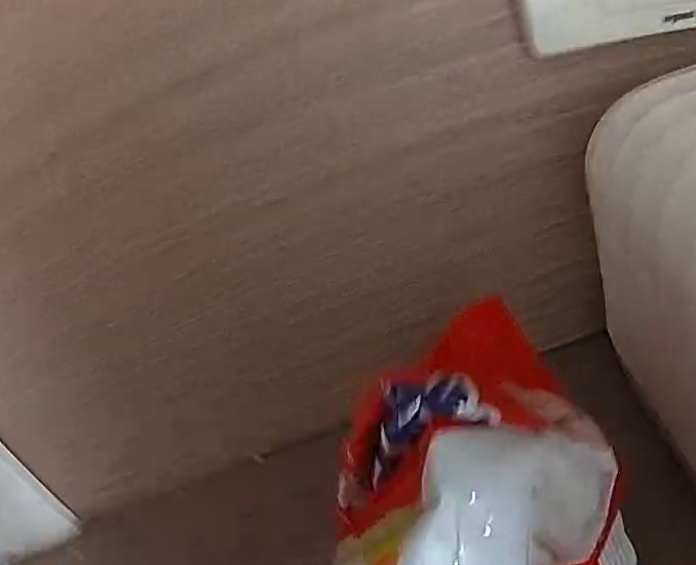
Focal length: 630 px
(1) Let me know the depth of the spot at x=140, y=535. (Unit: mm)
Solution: 214
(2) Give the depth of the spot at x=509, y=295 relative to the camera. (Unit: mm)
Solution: 199
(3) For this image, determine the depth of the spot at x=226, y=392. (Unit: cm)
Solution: 21.1
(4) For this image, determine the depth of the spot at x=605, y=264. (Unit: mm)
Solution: 172
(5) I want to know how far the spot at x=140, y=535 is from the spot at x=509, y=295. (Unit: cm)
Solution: 15.9
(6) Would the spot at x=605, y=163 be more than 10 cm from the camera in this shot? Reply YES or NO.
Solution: YES
